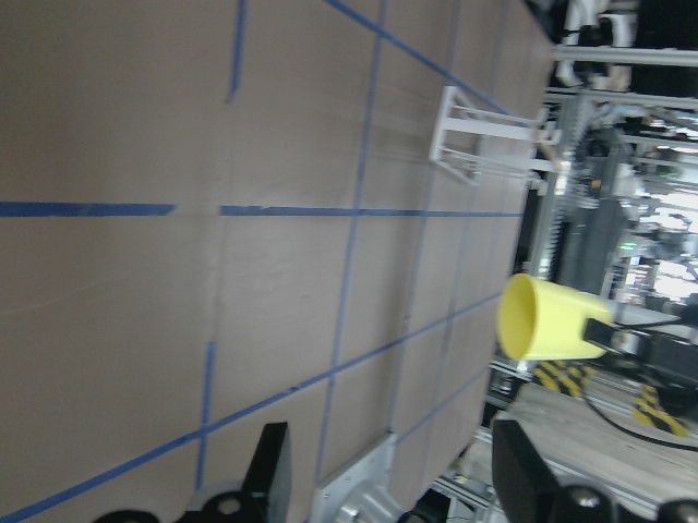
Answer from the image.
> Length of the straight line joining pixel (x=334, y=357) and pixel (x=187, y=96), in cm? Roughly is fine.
approximately 45 centimetres
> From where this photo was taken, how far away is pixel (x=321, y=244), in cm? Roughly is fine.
approximately 65 centimetres
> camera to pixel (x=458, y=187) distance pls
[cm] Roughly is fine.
approximately 101 centimetres
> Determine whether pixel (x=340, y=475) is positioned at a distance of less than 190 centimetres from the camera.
yep
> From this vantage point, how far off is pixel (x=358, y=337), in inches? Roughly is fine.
approximately 32 inches
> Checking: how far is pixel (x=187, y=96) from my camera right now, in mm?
approximately 430 millimetres
